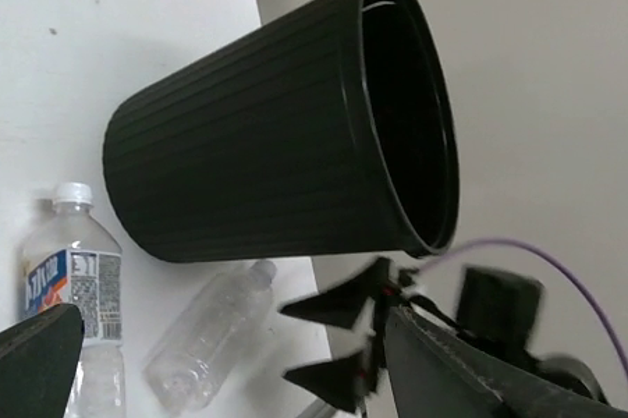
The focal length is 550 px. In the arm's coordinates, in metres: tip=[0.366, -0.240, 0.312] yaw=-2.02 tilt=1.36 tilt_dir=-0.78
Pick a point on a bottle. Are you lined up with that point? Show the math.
Bottle: at (199, 349)
Going straight down, the gripper lands: left of the picture
Error right in the picture: about 0.335 m
Error up in the picture: about 0.047 m
Picture right, in the arm's axes = (cos(yaw), sin(yaw)) = (cos(-2.02), sin(-2.02)) = (-0.434, -0.901)
Picture up, in the arm's axes = (-sin(yaw), cos(yaw)) = (0.901, -0.434)
Move = error right * picture right + error up * picture up = 0.335 * (-0.434, -0.901) + 0.047 * (0.901, -0.434) = (-0.103, -0.322) m
New position = tip + move = (0.366, -0.240) + (-0.103, -0.322) = (0.263, -0.562) m
Length of the move = sqrt((-0.103)^2 + (-0.322)^2) = 0.338 m
Lined up (within 0.02 m)? 0.338 >= 0.02, so no
